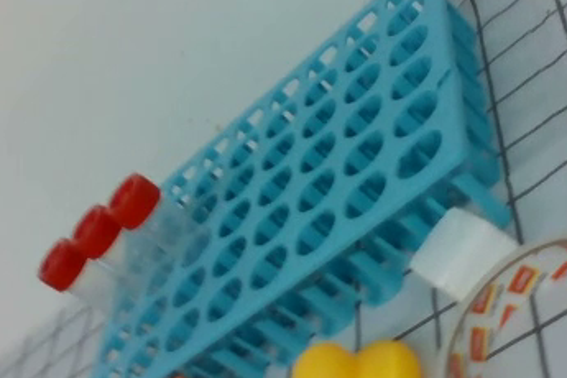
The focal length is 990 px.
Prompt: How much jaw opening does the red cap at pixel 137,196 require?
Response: 2.9 centimetres.

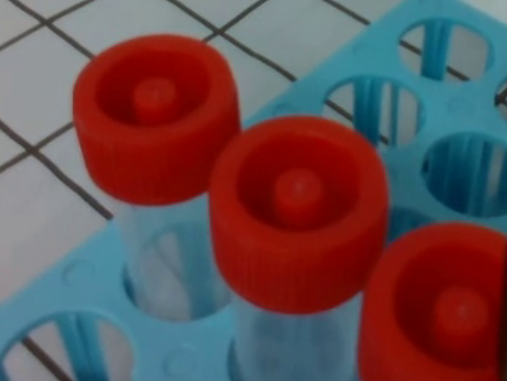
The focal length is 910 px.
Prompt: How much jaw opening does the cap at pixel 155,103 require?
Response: 2.6 centimetres.

